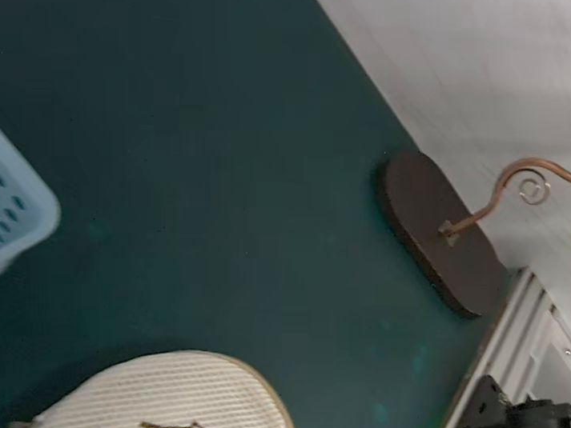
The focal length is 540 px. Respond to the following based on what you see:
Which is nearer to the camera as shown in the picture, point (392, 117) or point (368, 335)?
point (368, 335)

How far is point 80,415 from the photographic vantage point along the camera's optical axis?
0.36 meters

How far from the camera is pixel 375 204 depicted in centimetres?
60.9

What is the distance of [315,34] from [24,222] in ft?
1.30

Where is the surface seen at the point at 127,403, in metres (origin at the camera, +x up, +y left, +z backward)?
(-0.114, 0.093, -0.374)

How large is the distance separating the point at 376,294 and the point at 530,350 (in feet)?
0.89

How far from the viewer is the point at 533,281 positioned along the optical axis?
2.364ft

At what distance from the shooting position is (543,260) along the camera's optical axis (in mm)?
708

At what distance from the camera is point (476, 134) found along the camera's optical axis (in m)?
0.69

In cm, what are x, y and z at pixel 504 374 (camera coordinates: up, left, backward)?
(-18.6, -26.8, -61.8)

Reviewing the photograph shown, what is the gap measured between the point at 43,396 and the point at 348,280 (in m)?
0.27

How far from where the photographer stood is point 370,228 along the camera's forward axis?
1.943 feet

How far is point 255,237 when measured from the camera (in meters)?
0.52

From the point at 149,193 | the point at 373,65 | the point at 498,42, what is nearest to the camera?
the point at 149,193

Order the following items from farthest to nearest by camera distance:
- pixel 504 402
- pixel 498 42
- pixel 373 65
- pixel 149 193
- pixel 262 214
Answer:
pixel 373 65 → pixel 498 42 → pixel 504 402 → pixel 262 214 → pixel 149 193

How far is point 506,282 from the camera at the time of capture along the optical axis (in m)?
0.71

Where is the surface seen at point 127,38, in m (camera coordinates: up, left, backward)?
(0.131, 0.118, -0.529)

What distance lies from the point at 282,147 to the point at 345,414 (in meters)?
0.25

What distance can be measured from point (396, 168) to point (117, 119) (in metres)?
0.28

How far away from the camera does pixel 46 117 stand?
467 millimetres

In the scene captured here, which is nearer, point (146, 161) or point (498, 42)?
point (146, 161)

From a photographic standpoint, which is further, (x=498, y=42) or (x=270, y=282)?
(x=498, y=42)

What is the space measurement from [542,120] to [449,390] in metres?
0.33
